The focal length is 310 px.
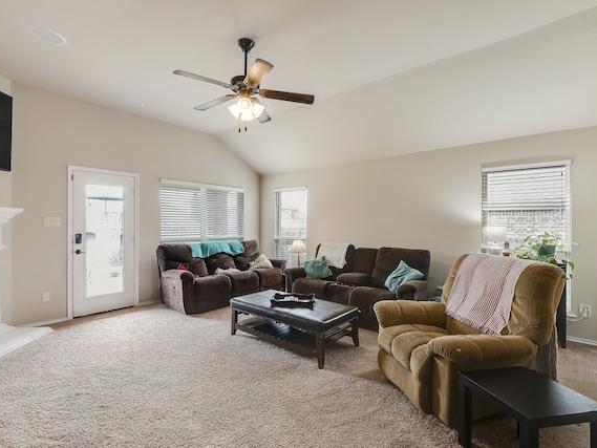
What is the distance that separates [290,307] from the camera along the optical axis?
330 cm

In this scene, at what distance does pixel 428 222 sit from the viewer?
4.73m

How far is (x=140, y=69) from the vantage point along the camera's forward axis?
3.42 meters

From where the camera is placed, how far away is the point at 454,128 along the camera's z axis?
418 cm

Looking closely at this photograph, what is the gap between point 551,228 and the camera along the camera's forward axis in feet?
12.7

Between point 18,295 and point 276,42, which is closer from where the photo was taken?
point 276,42

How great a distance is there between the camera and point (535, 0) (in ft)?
7.66

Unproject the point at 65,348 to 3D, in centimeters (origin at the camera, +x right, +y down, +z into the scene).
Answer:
(-242, 129, 321)

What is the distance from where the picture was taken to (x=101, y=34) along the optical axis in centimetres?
277

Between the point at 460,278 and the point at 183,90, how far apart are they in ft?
12.6

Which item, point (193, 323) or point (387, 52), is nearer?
point (387, 52)

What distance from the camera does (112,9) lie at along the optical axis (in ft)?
8.03

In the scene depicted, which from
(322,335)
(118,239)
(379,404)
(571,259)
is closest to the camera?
(379,404)

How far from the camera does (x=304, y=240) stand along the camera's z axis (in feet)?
20.5

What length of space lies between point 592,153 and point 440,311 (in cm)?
269

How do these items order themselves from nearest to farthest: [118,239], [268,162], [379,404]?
[379,404], [118,239], [268,162]

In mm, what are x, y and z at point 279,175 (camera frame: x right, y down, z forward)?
(-406, -1028, 6681)

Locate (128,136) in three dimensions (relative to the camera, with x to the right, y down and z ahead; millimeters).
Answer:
(-2640, -1350, 4818)

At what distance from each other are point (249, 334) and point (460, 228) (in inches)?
126

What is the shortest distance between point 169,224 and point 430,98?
441 cm

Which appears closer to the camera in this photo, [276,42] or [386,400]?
[386,400]

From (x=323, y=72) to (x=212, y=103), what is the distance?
1.30m

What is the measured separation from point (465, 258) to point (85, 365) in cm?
364
